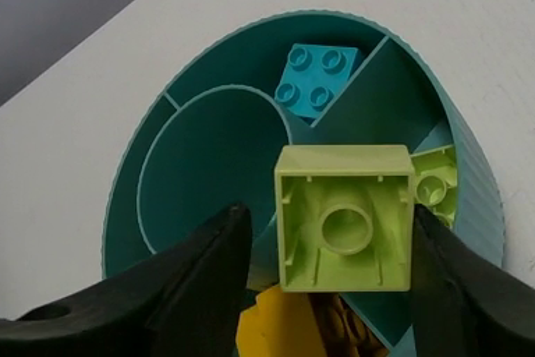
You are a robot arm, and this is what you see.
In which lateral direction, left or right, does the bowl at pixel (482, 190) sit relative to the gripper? right
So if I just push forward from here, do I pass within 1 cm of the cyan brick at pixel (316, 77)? nope
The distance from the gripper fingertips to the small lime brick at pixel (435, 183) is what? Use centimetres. 7.3
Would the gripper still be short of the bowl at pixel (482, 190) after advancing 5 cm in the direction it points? nope
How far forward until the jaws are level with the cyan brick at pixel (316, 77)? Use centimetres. 8.0
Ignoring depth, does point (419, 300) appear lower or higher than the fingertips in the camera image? lower
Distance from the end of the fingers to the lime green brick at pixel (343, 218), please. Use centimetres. 1.1
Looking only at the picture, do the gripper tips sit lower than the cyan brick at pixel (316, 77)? yep
